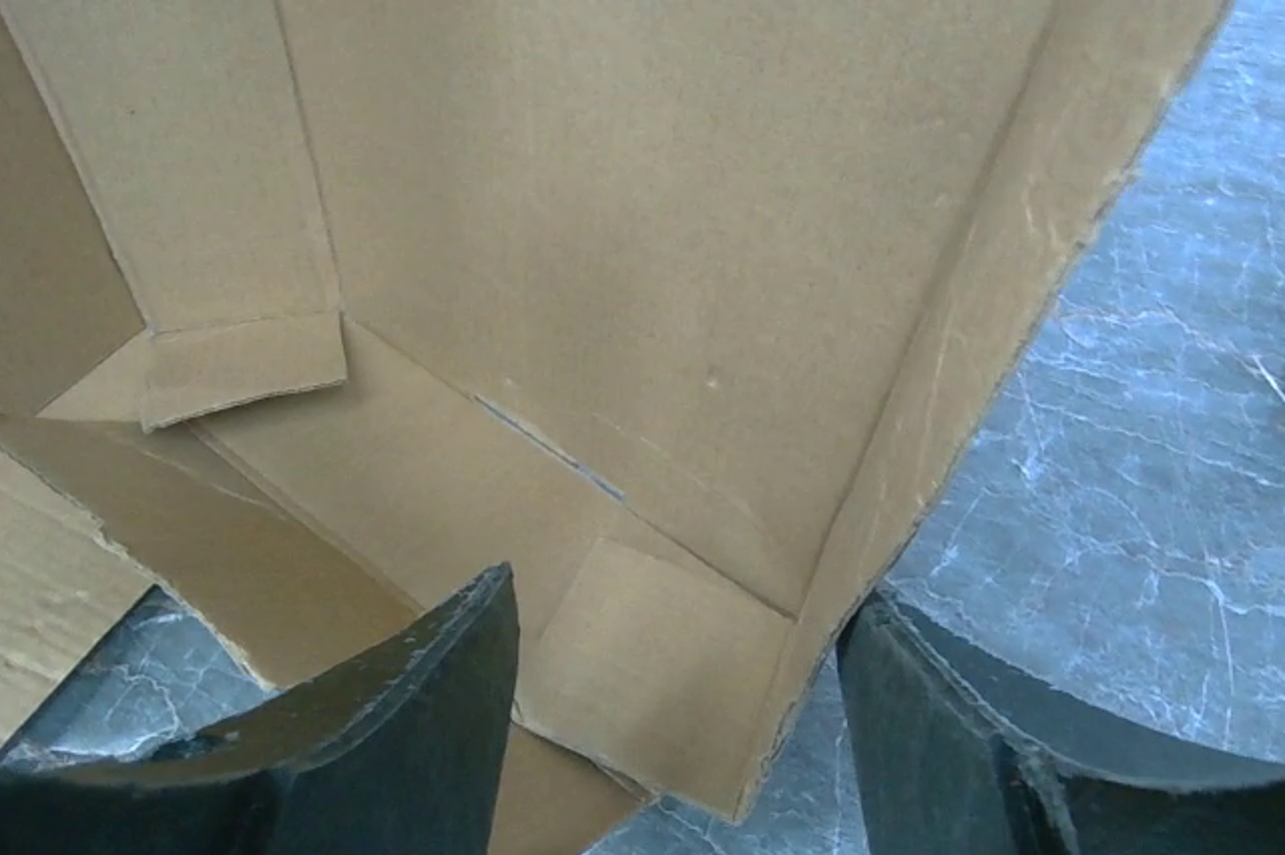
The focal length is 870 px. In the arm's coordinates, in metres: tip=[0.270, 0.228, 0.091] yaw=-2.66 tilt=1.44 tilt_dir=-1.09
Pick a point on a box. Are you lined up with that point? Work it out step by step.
Box: pixel (549, 290)
Spot straight below the gripper: (679, 705)
Offset right in the picture ≈ -0.030 m
Offset up in the picture ≈ 0.085 m
Picture right, in the arm's axes = (cos(yaw), sin(yaw)) = (cos(-2.66), sin(-2.66)) = (-0.886, -0.463)
Picture up, in the arm's axes = (-sin(yaw), cos(yaw)) = (0.463, -0.886)
Move = offset right × picture right + offset up × picture up = -0.030 × (-0.886, -0.463) + 0.085 × (0.463, -0.886) = (0.066, -0.061) m
New position = tip + move = (0.270, 0.228) + (0.066, -0.061) = (0.336, 0.167) m
Distance to move = √(0.066² + (-0.061)²) = 0.090 m
Lined up (within 0.02 m)? 0.090 ≥ 0.02, so no
